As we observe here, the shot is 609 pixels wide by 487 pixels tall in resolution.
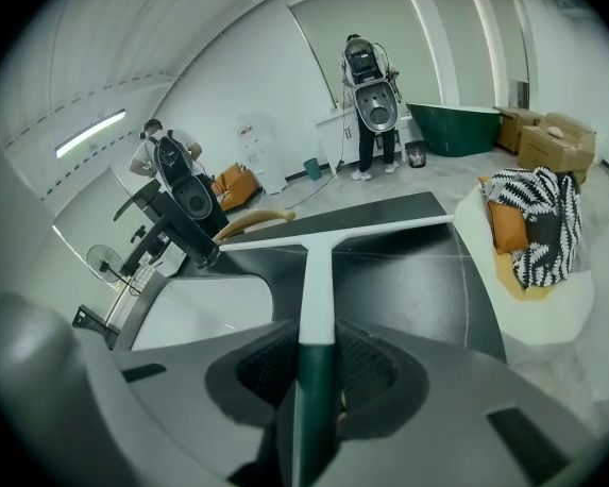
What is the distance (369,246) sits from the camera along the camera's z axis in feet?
0.51

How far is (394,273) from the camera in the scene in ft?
0.41

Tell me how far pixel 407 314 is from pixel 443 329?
0.03 m

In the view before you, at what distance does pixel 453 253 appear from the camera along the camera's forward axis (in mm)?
106

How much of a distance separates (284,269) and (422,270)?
146 mm

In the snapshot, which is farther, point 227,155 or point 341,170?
point 227,155

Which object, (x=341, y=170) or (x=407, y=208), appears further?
(x=341, y=170)

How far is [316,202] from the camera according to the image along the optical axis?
1.81m

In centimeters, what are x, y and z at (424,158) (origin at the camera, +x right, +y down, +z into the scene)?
(127.5, -91.7, 133.4)

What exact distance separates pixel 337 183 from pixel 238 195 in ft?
5.40

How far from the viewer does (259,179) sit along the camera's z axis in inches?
97.00

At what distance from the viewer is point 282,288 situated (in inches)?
6.91

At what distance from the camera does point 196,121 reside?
211.2 centimetres

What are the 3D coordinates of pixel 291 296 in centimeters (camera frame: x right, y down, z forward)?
(-1.4, 5.5, 16.3)

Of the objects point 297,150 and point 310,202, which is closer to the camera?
point 310,202

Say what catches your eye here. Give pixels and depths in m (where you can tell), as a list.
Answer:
- squeegee (317, 291)
- black counter (425, 281): 0.107 m
- long white blade (332, 236)

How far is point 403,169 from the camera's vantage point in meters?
1.49

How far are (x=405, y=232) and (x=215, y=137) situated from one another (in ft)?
10.71
